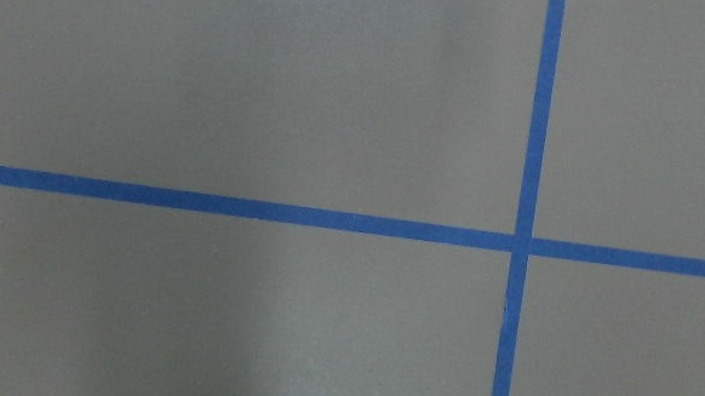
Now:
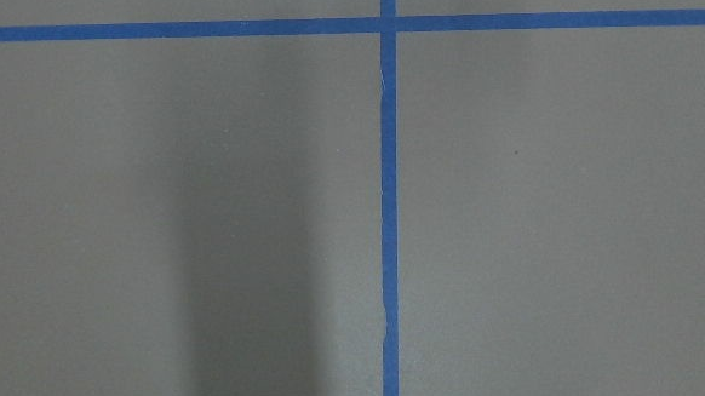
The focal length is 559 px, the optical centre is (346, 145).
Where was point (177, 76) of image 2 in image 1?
[264, 267]
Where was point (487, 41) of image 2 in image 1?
[623, 279]
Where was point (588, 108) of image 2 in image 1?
out of view
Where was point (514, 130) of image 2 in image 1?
[636, 381]
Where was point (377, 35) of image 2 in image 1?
[507, 254]
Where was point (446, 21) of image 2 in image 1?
[583, 250]
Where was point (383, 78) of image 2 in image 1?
[506, 304]
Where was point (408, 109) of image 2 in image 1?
[528, 344]
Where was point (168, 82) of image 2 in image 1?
[252, 273]
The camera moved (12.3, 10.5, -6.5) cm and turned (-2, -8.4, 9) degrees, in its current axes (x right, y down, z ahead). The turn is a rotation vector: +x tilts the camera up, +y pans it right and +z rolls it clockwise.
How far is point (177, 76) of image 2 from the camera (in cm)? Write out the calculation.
Same point in image 1: (264, 267)
Lens distortion: small
With the camera's turn undone = (264, 267) rotated by (2, 8.4, -9) degrees = (365, 251)
Shift in x = 365 - 177 = 188 px
Pixels from centre = 365 - 346 = 19 px
Depth = (focal length * move right - pixels from centre * move ahead) / shift = (559 * 12.3 - 19 * (-6.5)) / 188 = (6875.7 - (-123.5)) / 188 = 6999.2 / 188 = 37.2 cm
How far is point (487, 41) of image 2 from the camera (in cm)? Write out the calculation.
Same point in image 1: (623, 279)
Lens distortion: small
With the camera's turn undone = (623, 279) rotated by (2, 8.4, -9) degrees = (750, 215)
Shift in x = 750 - 487 = 263 px
Pixels from centre = 750 - 346 = 404 px
Depth = (focal length * move right - pixels from centre * move ahead) / shift = (559 * 12.3 - 404 * (-6.5)) / 263 = (6875.7 - (-2626)) / 263 = 9501.7 / 263 = 36.1 cm
